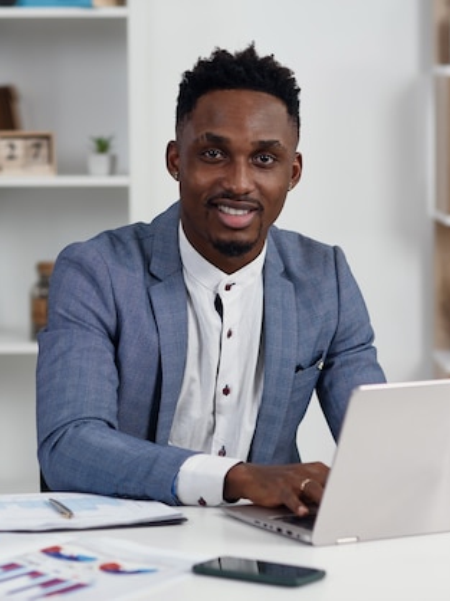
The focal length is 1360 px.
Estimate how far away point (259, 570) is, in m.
1.409
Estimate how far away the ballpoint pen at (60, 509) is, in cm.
164.1
